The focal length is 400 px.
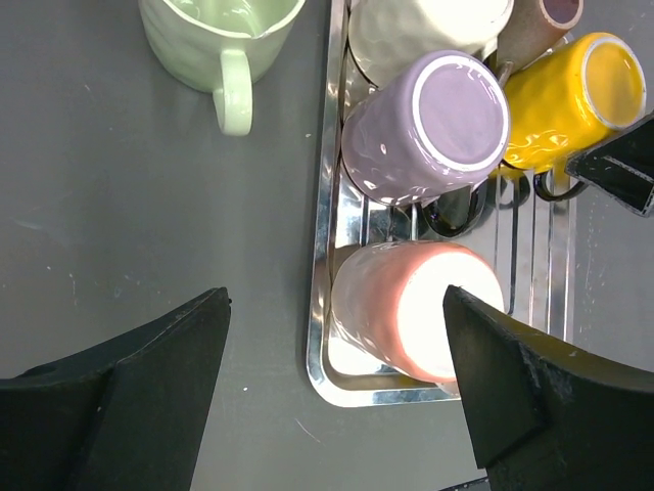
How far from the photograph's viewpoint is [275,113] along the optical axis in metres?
0.287

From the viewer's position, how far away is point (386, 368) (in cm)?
30.9

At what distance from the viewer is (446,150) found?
234 mm

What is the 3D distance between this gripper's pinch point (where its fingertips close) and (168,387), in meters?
0.068

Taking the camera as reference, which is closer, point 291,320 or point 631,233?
point 291,320

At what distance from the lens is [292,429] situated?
0.283 metres

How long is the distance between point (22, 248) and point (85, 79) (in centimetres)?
10.9

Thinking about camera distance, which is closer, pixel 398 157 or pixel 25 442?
pixel 25 442

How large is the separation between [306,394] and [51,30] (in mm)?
286

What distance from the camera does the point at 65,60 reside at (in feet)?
0.792

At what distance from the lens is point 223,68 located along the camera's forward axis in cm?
20.1

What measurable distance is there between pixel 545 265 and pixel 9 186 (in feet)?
1.369

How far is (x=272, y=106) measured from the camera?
28.7 centimetres

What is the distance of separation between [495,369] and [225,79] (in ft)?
0.588

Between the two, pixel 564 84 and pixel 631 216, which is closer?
pixel 564 84

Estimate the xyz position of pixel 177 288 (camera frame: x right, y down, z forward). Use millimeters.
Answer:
(-101, 28, 260)

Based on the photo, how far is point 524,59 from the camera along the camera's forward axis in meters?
0.304

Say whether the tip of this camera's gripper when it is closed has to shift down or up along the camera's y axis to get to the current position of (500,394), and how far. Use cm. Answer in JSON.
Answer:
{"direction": "down", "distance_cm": 1.7}

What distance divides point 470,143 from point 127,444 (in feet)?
0.748

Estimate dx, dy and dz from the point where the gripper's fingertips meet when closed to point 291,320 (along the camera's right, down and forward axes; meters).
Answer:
(-0.030, 0.034, 0.137)

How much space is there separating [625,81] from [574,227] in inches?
5.44

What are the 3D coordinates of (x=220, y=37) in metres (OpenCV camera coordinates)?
(-0.055, -0.102, 0.193)

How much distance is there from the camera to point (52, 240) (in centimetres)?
23.6

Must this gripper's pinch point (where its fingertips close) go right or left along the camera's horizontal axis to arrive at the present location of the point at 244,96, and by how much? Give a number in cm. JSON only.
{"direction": "left", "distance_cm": 4.5}

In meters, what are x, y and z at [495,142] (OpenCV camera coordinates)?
(0.101, -0.064, 0.246)

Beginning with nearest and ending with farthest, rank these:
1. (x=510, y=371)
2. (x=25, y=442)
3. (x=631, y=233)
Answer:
(x=25, y=442)
(x=510, y=371)
(x=631, y=233)

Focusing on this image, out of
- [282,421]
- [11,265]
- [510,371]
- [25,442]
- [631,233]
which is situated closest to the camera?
[25,442]
